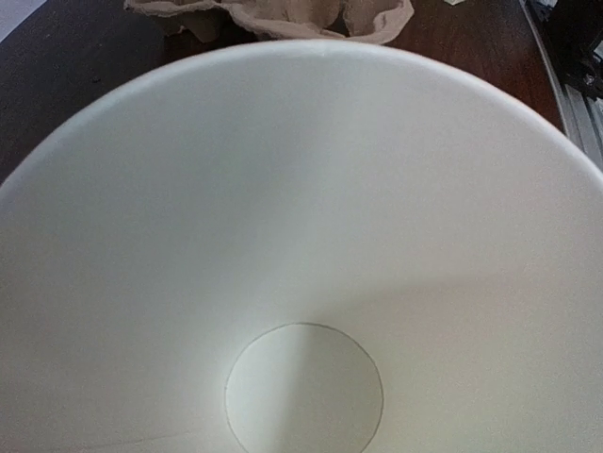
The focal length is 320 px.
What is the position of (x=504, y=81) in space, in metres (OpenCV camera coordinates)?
(0.156, -0.123, 0.201)

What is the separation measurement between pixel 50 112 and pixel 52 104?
0.037ft

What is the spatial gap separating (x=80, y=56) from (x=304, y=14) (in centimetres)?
21.0

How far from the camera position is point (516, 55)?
0.222 meters

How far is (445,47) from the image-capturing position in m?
0.213

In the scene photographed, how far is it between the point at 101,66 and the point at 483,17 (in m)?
0.372

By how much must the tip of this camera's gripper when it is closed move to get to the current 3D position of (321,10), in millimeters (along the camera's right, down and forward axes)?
(8, -221, 104)

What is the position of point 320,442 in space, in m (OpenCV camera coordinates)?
(0.004, 0.080, 0.105)

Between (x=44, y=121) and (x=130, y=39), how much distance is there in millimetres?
104

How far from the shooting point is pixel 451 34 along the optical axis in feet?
0.733

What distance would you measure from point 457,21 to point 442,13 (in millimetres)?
17

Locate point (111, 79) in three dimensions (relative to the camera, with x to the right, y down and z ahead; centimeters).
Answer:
(-15.2, -12.0, 19.1)

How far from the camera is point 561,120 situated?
0.625 feet

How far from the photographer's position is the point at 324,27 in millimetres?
206

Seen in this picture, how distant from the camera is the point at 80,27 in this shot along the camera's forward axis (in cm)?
23.4

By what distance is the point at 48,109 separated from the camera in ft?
0.599

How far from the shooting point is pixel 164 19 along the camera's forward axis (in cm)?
19.2

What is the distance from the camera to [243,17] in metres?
0.150

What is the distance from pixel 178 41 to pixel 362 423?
27.9 cm
